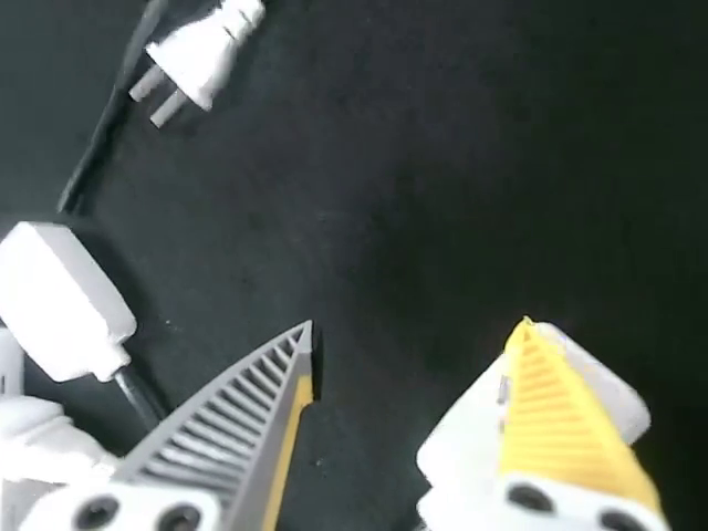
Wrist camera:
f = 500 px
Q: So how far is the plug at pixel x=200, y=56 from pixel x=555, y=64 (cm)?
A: About 10.7 cm.
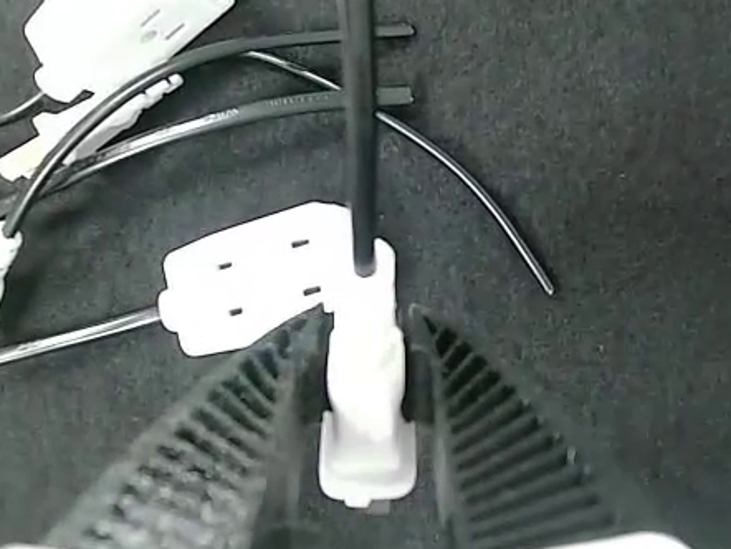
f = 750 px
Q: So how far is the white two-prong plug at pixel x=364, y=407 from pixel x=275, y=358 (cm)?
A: About 1.6 cm.
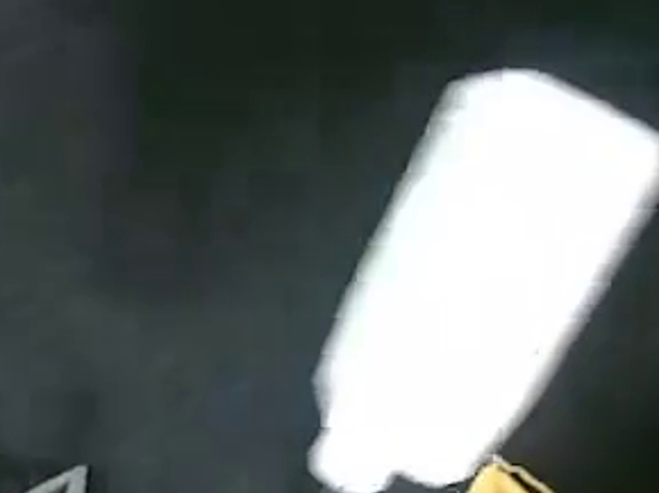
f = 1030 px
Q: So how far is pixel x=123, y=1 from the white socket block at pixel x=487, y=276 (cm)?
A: About 7.1 cm.
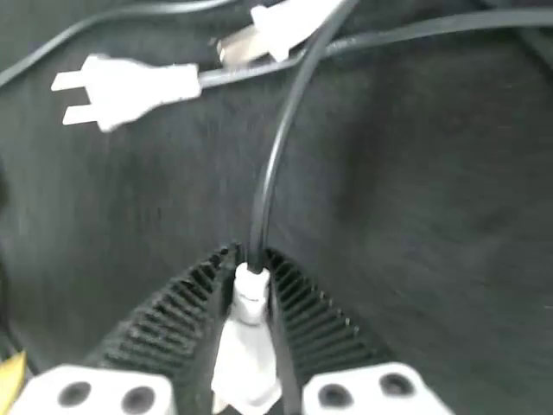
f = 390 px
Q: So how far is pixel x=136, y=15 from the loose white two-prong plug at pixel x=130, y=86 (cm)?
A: About 2.5 cm.
